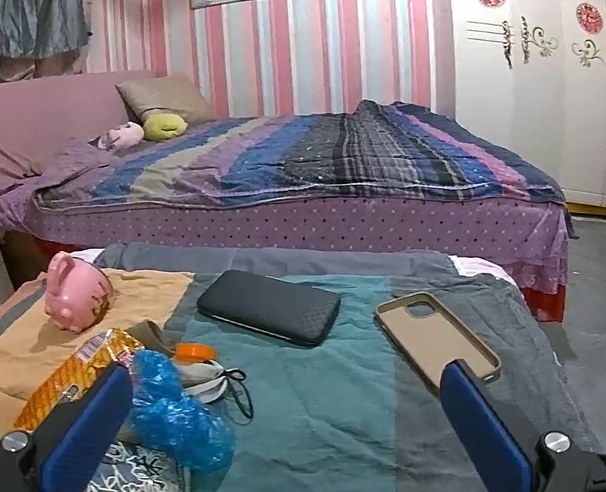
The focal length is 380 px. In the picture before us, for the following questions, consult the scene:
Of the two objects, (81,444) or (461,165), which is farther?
(461,165)

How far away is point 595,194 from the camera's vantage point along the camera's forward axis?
2.006 m

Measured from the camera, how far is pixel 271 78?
269.4 cm

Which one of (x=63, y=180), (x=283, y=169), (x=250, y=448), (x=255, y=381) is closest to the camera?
(x=250, y=448)

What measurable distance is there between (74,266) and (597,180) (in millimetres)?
2833

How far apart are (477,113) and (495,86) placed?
0.217 metres

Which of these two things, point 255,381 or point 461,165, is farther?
point 461,165

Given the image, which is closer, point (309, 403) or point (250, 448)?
point (250, 448)

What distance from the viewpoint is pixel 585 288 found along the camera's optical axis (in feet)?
4.291

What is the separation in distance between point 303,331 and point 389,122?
180.5 cm

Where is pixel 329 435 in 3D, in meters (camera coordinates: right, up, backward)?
(0.022, -0.147, -0.267)

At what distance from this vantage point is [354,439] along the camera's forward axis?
10.31 inches

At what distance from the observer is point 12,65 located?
1318mm

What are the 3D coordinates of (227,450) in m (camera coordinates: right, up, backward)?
(-0.052, -0.145, -0.235)

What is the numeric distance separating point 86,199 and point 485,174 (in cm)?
121.7

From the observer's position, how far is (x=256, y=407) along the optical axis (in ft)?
0.977

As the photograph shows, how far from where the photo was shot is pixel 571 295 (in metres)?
1.262

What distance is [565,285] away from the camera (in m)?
0.864

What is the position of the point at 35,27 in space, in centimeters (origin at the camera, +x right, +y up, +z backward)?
(-137.4, 115.9, -134.1)

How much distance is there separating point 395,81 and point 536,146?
113.7cm

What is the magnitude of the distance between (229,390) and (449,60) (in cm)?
242.8

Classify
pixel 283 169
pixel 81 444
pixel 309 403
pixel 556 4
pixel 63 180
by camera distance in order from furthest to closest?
pixel 556 4 > pixel 63 180 > pixel 283 169 > pixel 309 403 > pixel 81 444

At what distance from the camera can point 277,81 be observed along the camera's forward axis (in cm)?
269.6
